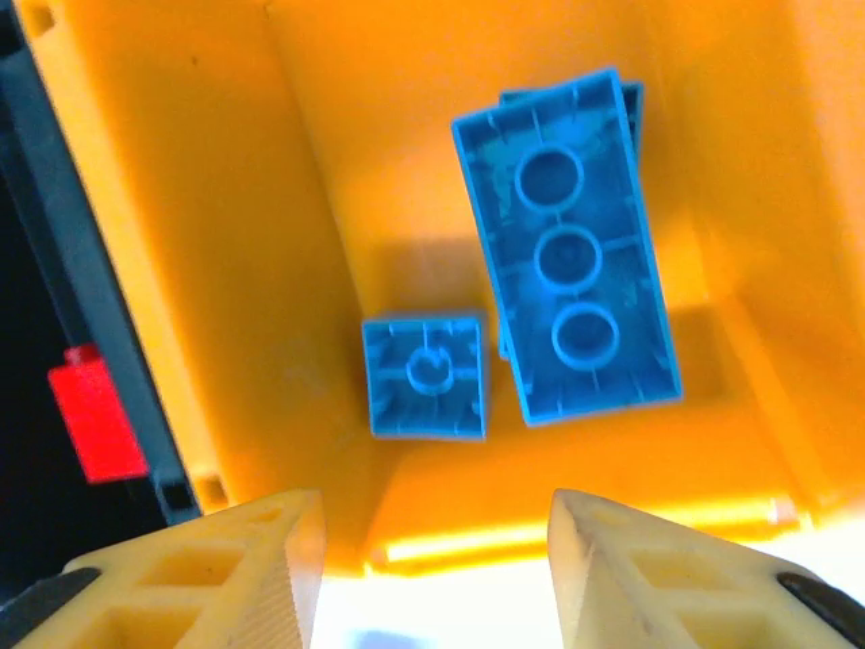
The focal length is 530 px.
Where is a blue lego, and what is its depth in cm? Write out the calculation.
Pixel: (548, 161)
Endpoints: (534, 95), (598, 410)
Apparent size = √((598 - 534)² + (410 - 95)²) = 321 px
Real size ≈ 6.3 cm
Distance from the camera = focal length · real size / apparent size = 530 · 6.3 / 321 = 10.4 cm
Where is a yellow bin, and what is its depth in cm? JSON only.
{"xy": [262, 148], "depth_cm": 13.3}
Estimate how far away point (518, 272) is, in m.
0.110
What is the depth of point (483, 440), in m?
0.155
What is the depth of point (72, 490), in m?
0.192
